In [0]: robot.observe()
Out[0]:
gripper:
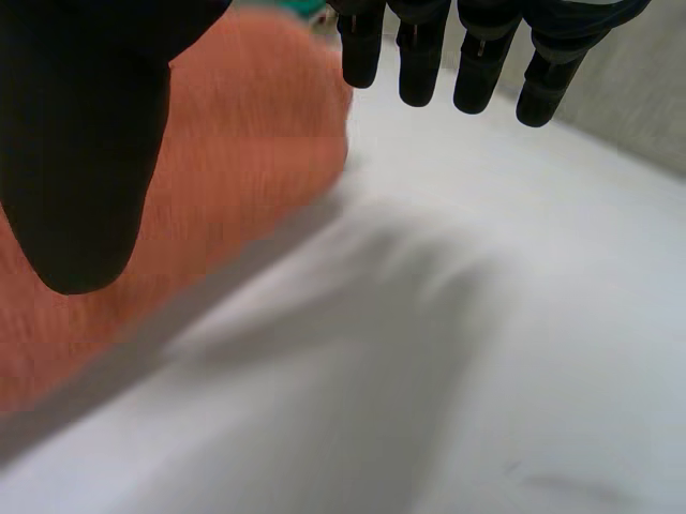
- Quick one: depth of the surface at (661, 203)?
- 40.8 centimetres
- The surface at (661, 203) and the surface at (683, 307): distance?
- 20.0 centimetres
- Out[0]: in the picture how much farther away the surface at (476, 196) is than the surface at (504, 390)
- 13.4 centimetres
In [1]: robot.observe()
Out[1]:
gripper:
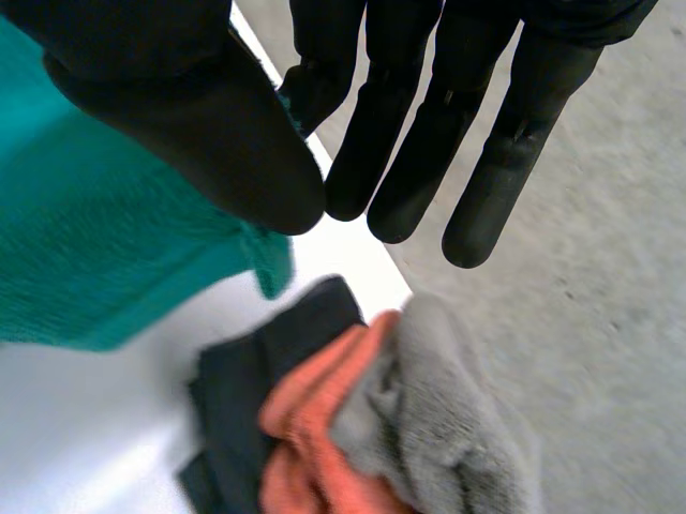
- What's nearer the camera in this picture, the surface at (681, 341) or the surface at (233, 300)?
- the surface at (233, 300)
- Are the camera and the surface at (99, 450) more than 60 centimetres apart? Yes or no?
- no
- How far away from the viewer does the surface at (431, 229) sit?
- 65.7 centimetres
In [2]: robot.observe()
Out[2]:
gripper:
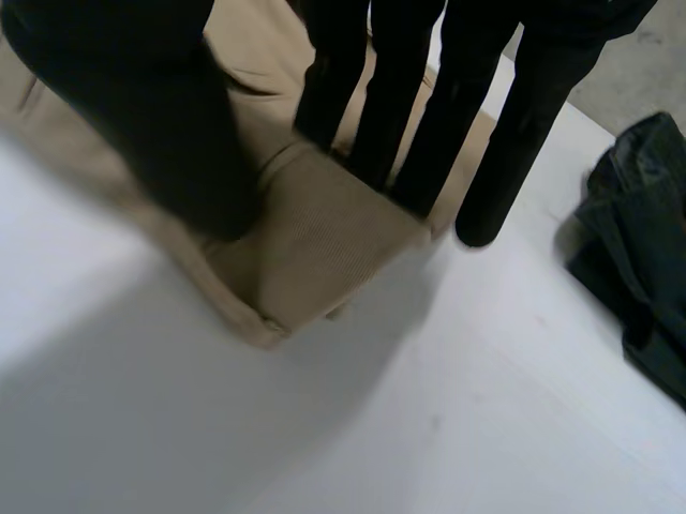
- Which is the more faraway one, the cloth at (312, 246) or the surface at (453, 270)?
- the surface at (453, 270)
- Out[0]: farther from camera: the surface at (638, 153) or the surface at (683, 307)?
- the surface at (638, 153)
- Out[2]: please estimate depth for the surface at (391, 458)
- 13.0 centimetres
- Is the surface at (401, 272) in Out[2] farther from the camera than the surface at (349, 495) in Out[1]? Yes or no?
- no
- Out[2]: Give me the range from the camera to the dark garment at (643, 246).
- 20.8 centimetres
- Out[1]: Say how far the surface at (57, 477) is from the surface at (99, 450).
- 2.4 centimetres
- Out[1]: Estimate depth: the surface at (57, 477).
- 22.7 centimetres
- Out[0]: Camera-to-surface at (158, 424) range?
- 13.2 centimetres
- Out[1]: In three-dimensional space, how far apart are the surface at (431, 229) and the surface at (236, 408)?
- 46.2 centimetres
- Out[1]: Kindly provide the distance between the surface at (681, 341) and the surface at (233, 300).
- 59.0 centimetres
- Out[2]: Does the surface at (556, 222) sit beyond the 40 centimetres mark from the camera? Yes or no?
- no
